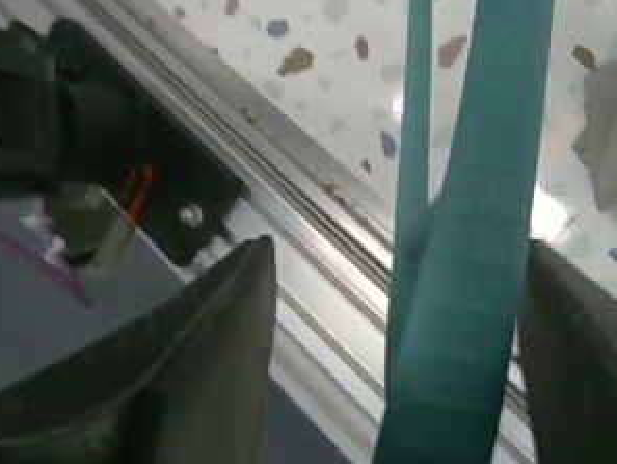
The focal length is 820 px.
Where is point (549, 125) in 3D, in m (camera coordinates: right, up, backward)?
(0.122, 0.053, -0.400)

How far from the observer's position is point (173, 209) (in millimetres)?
528

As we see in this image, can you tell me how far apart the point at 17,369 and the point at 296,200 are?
26.7 cm

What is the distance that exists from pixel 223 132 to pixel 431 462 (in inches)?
16.81

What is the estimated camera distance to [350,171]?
0.467m

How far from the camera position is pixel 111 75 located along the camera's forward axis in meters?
0.547

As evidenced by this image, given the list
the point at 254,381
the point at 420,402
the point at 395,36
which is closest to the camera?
the point at 420,402

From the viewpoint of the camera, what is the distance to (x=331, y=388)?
1.565 ft

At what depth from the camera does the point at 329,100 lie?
1.549 ft

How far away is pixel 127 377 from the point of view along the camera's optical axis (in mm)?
88

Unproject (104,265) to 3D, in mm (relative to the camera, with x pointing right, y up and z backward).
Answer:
(-134, -21, -567)

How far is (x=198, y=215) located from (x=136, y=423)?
44.5 cm

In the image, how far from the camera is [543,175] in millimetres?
403

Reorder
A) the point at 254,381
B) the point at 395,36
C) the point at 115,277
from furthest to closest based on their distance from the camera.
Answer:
1. the point at 115,277
2. the point at 395,36
3. the point at 254,381

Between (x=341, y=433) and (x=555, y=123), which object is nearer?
(x=555, y=123)

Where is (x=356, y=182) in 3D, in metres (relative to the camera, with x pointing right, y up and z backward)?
(0.028, 0.029, -0.466)

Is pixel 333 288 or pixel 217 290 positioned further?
pixel 333 288

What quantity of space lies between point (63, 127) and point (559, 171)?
273 millimetres

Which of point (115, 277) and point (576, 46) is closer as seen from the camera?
point (576, 46)

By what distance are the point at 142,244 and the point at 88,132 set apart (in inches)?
3.74

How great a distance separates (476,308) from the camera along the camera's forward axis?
4.10 inches

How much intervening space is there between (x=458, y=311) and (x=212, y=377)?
3.1cm

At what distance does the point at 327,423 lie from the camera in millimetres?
479
